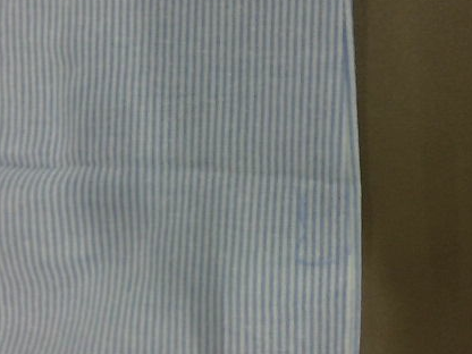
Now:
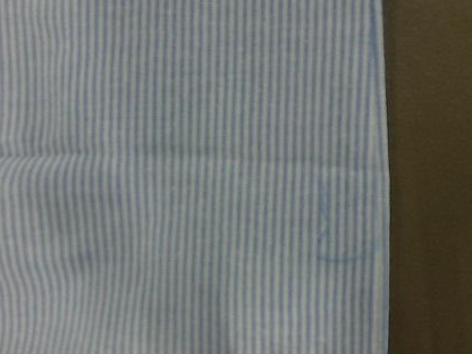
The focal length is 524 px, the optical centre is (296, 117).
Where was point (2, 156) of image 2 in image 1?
[22, 167]
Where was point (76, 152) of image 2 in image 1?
[85, 164]
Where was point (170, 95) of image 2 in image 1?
[167, 115]
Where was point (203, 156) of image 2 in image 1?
[196, 168]
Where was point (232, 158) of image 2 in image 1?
[220, 171]
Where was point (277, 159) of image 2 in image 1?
[260, 172]
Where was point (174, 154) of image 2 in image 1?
[170, 167]
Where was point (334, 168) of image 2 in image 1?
[311, 181]
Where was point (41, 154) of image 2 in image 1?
[55, 166]
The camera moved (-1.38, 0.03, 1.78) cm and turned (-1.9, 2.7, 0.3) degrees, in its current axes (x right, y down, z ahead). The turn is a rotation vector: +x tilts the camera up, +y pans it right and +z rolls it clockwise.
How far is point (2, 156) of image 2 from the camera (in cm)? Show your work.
Same point in image 1: (22, 167)
Lens distortion: small
Without the rotation = (22, 167) rotated by (1.9, -2.7, -0.3) degrees = (-9, 152)
Disparity in x = -9 - 2 = -11 px
Pixels from centre = -9 - 296 = -305 px
Depth = (focal length × move right - pixels from centre × move ahead) / disparity = (524 × (-1.38) - (-305) × 1.78) / (-11) = (-723.12 - (-542.9)) / (-11) = -180.22 / (-11) = 16.4 cm
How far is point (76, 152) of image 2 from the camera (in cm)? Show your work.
Same point in image 1: (85, 164)
Lens distortion: small
Without the rotation = (85, 164) rotated by (1.9, -2.7, -0.3) degrees = (57, 148)
Disparity in x = 57 - 76 = -19 px
Pixels from centre = 57 - 296 = -239 px
Depth = (focal length × move right - pixels from centre × move ahead) / disparity = (524 × (-1.38) - (-239) × 1.78) / (-19) = (-723.12 - (-425.42)) / (-19) = -297.7 / (-19) = 15.7 cm
